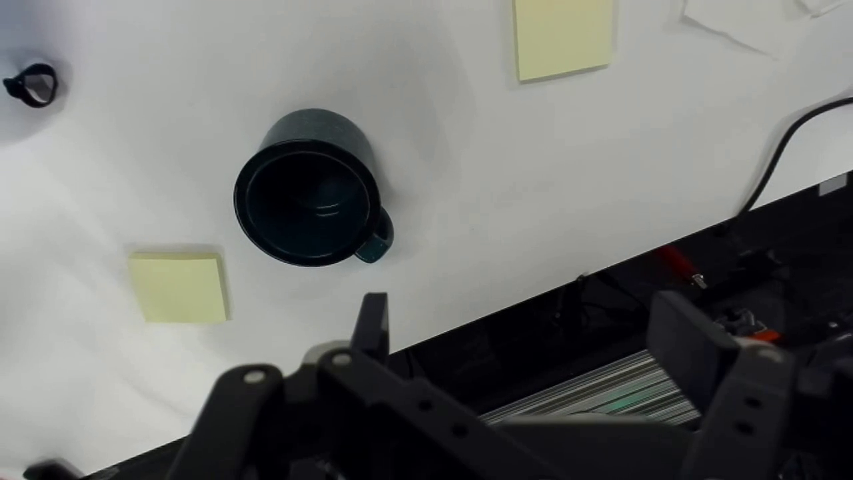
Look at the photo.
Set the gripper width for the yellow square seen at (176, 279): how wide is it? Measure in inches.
3.2 in

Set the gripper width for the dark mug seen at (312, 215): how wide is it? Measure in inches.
3.9 in

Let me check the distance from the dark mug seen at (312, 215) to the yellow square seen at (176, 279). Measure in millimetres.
156 mm

